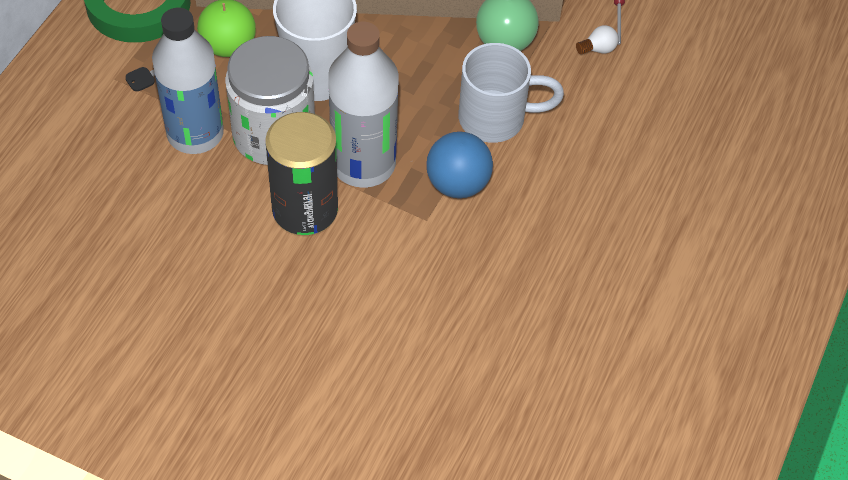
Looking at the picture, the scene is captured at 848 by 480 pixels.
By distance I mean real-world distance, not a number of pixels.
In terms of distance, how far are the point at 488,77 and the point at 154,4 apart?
382 mm

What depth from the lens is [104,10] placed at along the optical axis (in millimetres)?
1588

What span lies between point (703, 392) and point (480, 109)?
0.36 meters

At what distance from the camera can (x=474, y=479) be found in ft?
4.37

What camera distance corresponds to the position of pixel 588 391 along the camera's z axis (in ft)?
4.54

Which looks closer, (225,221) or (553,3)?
(225,221)

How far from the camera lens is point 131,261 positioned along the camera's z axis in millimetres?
1446

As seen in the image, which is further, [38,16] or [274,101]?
[38,16]

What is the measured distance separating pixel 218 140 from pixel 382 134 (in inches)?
7.56

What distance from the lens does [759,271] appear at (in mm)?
1464

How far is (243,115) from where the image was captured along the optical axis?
1449 millimetres

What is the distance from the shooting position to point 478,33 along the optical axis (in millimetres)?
1583

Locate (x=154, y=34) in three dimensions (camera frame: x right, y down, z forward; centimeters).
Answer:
(-29.0, -22.1, 159.3)

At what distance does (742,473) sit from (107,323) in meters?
0.61

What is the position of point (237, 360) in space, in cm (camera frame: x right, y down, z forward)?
(-17.5, 11.3, 139.1)

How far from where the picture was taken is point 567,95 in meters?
1.58

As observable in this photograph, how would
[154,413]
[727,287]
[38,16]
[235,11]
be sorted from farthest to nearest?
[38,16], [235,11], [727,287], [154,413]

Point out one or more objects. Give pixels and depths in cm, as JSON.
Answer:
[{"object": "bottle", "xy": [364, 108], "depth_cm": 139.4}, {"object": "can", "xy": [302, 172], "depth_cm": 137.4}]
